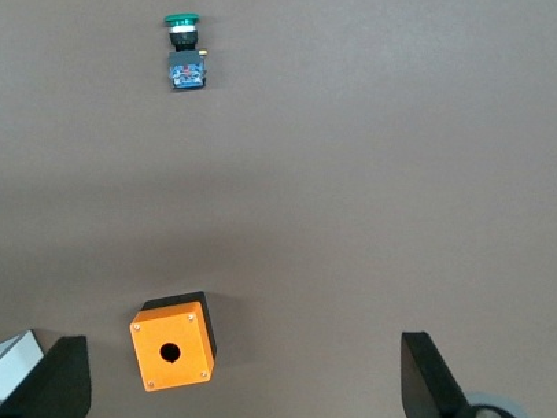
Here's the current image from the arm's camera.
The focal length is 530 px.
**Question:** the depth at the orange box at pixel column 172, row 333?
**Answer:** Approximately 22.0 inches

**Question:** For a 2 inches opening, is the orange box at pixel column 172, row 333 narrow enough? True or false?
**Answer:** False

